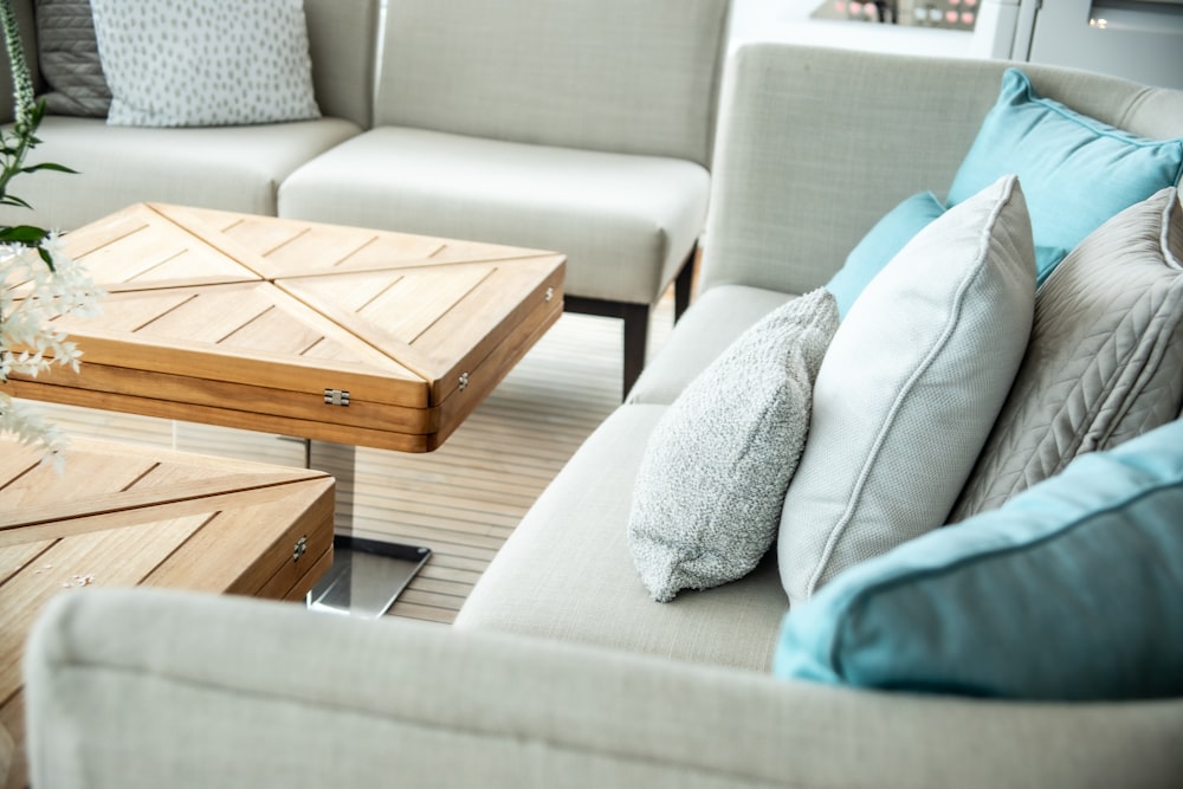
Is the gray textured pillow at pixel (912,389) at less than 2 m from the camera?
yes

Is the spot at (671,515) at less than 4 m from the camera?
yes

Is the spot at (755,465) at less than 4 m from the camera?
yes

